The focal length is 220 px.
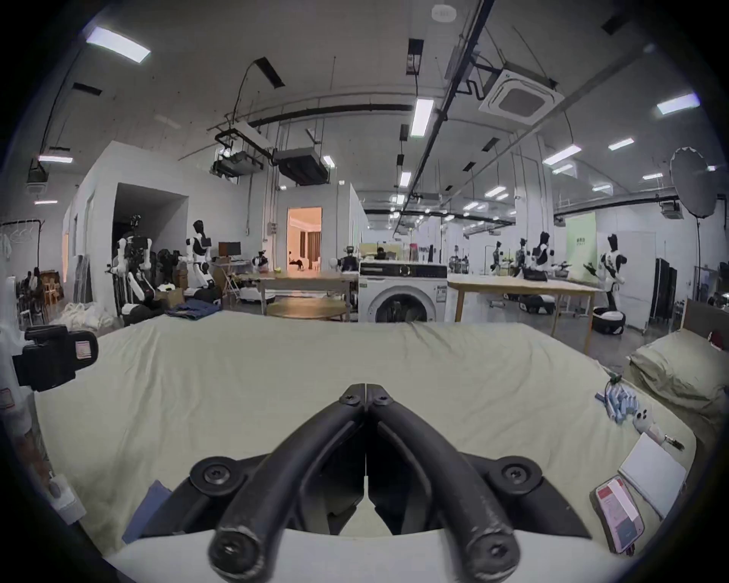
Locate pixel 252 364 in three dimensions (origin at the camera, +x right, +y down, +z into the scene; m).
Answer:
(-0.320, 0.208, 0.544)

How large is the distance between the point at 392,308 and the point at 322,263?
5.22 meters

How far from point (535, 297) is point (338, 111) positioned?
498.1 cm

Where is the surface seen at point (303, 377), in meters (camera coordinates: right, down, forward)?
(-0.153, 0.218, 0.508)

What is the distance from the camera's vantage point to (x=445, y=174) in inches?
307.31

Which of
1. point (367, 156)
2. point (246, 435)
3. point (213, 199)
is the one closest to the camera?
point (246, 435)

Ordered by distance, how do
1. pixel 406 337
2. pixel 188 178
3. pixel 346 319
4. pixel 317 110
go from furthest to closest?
pixel 188 178 > pixel 317 110 > pixel 346 319 > pixel 406 337

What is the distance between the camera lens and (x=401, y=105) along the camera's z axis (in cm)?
285.4

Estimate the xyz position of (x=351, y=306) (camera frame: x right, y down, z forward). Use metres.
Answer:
(-0.105, 0.124, 1.748)

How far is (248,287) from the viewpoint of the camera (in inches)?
144.21

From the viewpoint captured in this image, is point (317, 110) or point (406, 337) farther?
point (317, 110)

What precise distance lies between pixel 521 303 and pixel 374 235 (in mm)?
5848

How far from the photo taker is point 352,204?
6506mm

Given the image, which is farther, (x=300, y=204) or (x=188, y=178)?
(x=300, y=204)

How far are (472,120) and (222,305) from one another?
7976 millimetres

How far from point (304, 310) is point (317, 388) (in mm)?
1323

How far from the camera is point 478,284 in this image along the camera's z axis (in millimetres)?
1292

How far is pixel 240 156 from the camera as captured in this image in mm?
4136

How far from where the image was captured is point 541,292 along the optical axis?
49.19 inches

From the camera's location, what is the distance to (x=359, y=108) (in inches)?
117.30

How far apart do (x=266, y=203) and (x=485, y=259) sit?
23.774 ft

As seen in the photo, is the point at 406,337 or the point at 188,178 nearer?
the point at 406,337

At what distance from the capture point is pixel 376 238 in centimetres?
809.2
